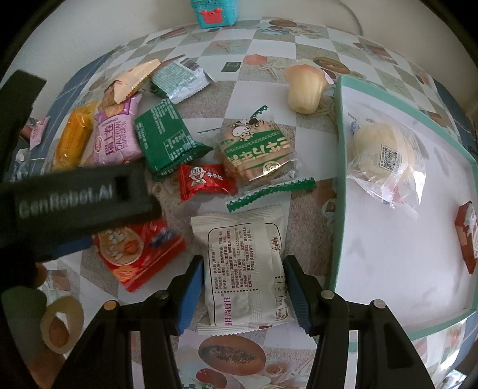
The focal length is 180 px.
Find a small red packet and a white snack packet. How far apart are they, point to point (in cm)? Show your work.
Small red packet: pixel (209, 179), depth ≈ 12.5 cm
White snack packet: pixel (264, 223), depth ≈ 11.9 cm
Offset across the image ≈ 4.8 cm
Depth offset = 12.5 - 11.9 = 0.6 cm
Total distance = √(offset across the image² + depth offset²) = √(4.8² + 0.6²) = 4.8 cm
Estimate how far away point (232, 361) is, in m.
0.109
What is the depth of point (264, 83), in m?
0.164
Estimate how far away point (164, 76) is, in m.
0.148
